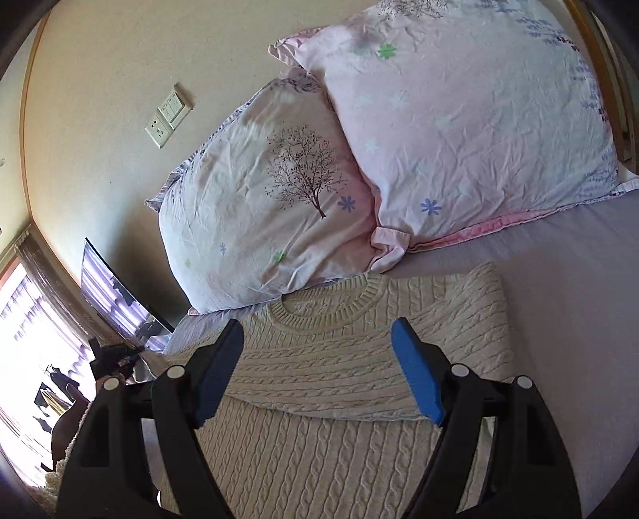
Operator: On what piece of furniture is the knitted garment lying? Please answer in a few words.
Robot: On the bed.
Operator: From the camera, how far is pixel (454, 147)? Roughly is fine.
Robot: About 21 cm.
Operator: How far from the camera would you say the wall socket panel located at (167, 116) is? Roughly is fine.
Robot: About 44 cm.
Operator: How far away from the viewer does pixel (387, 226) sit? Roughly is fine.
Robot: About 33 cm.
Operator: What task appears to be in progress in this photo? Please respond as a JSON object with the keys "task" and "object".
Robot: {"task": "folding or arranging clothing", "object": "beige cable-knit sweater"}
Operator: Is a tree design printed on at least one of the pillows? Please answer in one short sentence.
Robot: Yes, a tree design is printed on a pillow.
